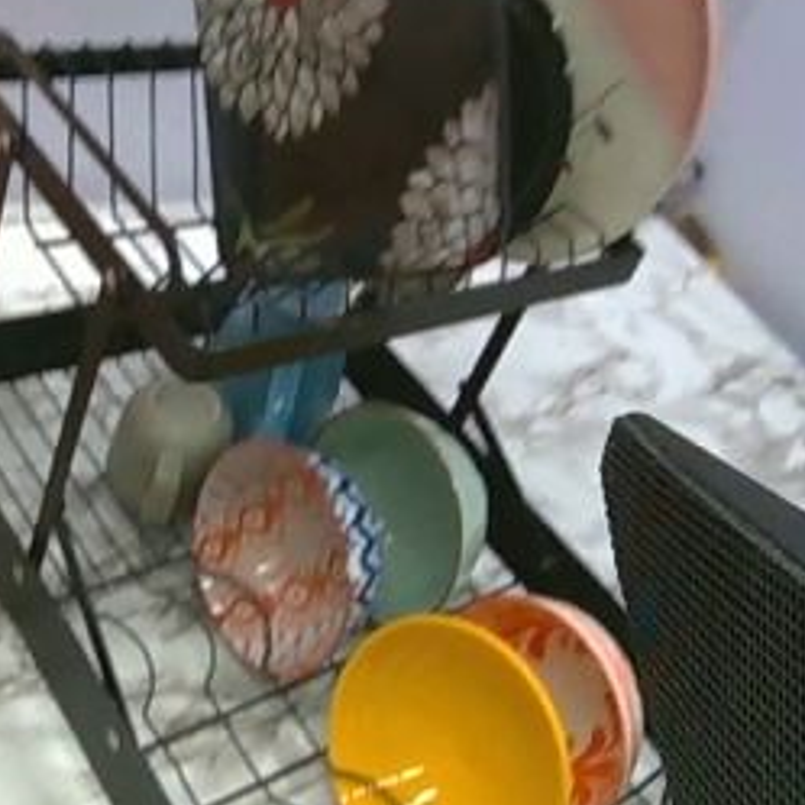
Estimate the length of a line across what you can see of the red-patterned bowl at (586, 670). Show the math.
Actual size ≈ 9.5 cm
Edge pixels: (525, 595), (622, 792)
Size in the image = sqrt((622 - 525)^2 + (792 - 595)^2) = 220 px
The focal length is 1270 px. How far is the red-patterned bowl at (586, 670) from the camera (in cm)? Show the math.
Depth = focal length * actual size / size in the image = 1270 * 9.5 / 220 = 54.8 cm
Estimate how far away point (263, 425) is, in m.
0.681
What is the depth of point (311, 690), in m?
0.655
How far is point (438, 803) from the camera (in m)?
0.576
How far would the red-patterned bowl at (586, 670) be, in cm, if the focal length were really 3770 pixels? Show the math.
Depth = focal length * actual size / size in the image = 3770 * 9.5 / 220 = 162.8 cm
